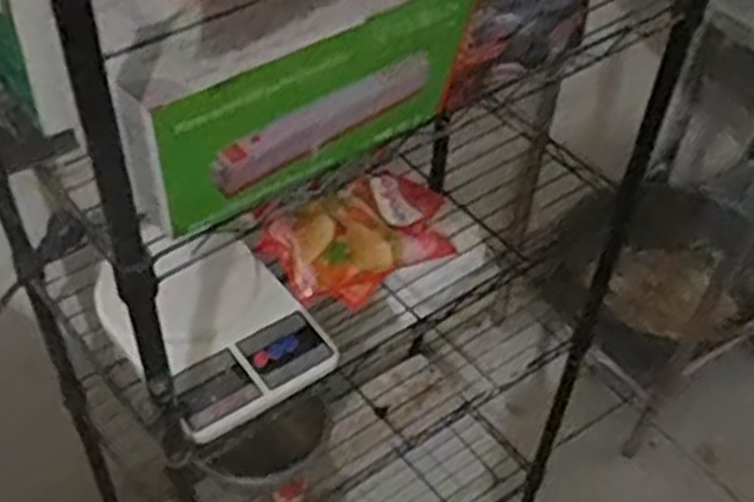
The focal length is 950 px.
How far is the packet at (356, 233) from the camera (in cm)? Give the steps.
Edge pixels: (284, 280), (445, 199)
Real span: about 17.1 cm
Span in pixels = sqrt((445 - 284)^2 + (280 - 199)^2) = 180 px
Distance from the camera = focal length * real span / span in pixels = 950 * 17.1 / 180 = 90.3 cm
